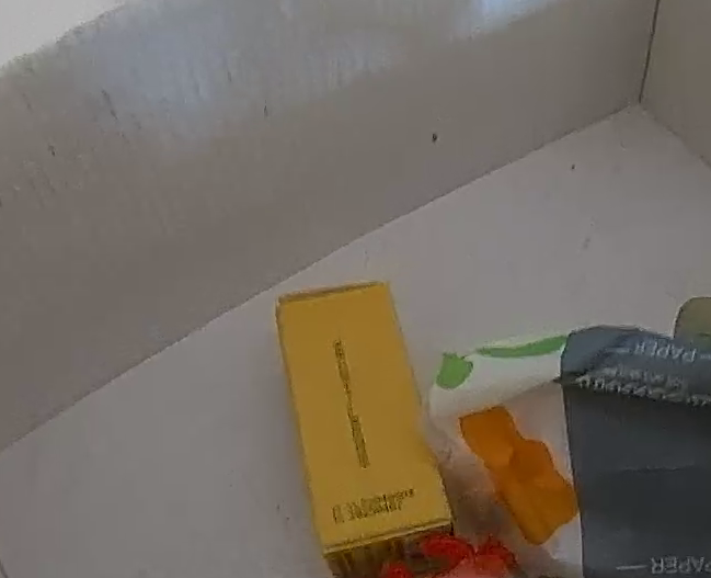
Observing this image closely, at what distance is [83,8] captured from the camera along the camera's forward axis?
391mm

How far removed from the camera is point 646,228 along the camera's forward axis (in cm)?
26.2

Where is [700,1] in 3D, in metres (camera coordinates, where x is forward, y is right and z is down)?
(0.241, 0.109, -0.098)

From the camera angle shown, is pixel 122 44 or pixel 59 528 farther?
pixel 59 528

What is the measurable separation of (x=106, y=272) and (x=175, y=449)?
0.178 ft

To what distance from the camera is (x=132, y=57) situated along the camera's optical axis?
0.18 m

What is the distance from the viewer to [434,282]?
0.26 meters

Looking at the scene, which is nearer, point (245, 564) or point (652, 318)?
point (245, 564)

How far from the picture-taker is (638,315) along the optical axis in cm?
24.1

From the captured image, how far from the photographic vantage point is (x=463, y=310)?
24.8 cm

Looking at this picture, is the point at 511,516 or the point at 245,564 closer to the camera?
the point at 511,516

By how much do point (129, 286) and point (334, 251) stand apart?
0.228 ft

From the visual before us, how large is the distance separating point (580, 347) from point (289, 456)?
9.4 centimetres

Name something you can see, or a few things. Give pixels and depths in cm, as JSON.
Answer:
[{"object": "white cardboard box", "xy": [192, 153], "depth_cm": 21.3}, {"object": "grey-and-white paper packet", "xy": [674, 493], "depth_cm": 16.0}, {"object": "yellow carton", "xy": [362, 438], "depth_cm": 18.8}]

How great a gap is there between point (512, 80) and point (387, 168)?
5.1 centimetres

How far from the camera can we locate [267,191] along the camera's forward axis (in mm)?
236

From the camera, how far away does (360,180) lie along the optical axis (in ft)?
0.83

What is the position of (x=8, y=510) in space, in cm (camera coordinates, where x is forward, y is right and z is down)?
(22.2, -10.4, 6.1)
